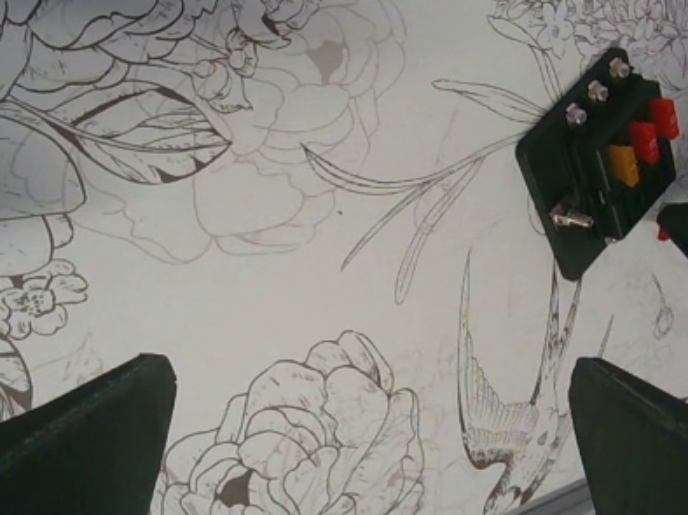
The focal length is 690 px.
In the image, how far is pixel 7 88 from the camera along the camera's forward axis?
168 millimetres

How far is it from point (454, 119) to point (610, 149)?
0.240ft

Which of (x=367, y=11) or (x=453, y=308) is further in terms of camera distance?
(x=453, y=308)

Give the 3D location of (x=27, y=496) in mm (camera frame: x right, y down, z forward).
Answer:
(-42, 32, 91)

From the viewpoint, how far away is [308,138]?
22.0 cm

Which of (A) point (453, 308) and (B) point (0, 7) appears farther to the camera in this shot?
(A) point (453, 308)

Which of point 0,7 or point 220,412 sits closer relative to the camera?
point 0,7

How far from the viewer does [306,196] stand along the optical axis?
227 millimetres

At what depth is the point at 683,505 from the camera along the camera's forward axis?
0.299ft

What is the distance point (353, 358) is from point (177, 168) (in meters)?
0.10

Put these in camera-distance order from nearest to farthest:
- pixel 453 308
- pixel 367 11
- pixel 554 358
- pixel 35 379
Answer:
pixel 35 379 → pixel 367 11 → pixel 453 308 → pixel 554 358

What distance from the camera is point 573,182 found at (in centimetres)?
29.3

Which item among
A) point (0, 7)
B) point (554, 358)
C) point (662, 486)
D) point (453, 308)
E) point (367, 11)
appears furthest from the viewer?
point (554, 358)

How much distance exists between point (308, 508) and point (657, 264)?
23.6 centimetres

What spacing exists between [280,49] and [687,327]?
339mm

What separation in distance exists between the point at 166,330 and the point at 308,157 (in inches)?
2.77

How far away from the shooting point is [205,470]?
23.9 cm

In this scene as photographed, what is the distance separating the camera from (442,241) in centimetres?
27.0

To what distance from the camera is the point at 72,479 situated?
0.10 metres

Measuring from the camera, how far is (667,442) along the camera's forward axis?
0.316 ft

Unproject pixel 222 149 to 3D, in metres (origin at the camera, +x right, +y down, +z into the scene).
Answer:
(-0.035, -0.032, 0.205)

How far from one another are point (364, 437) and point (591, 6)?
7.85 inches

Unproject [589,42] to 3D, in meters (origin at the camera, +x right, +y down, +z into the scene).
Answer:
(0.102, -0.089, 0.283)
